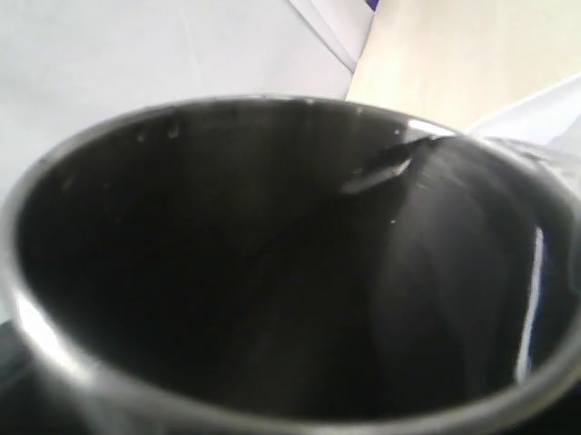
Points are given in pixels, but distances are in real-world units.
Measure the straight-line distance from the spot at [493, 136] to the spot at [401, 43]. 34.7 cm or so.
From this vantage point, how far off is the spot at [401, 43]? Maybe 70.8 cm.
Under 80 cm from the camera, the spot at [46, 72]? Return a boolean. true
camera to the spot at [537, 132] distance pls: Around 37.6 cm.
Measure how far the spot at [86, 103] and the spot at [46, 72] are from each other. Roughly 4.7 cm in a straight line.
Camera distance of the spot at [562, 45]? Close to 41.7 cm.
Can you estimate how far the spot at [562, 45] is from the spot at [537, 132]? ~10.6 cm
